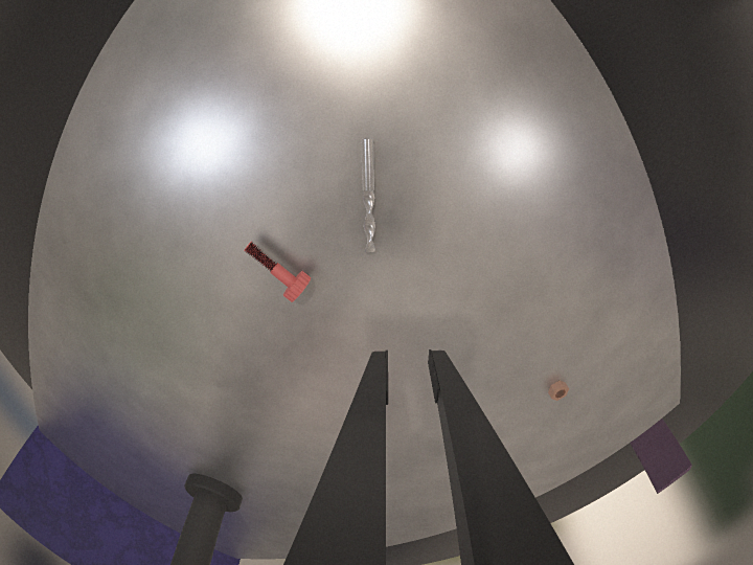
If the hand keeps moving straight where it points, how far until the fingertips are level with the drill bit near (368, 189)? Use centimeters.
6 cm.

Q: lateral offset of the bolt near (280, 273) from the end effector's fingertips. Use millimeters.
Left 71 mm.

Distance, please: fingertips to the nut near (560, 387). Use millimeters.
185 mm.

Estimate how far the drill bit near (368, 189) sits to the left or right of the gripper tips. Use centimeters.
Left 2 cm.

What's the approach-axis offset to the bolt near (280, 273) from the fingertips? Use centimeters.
6 cm.

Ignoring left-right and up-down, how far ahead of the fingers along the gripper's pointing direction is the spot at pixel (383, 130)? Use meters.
0.07 m.

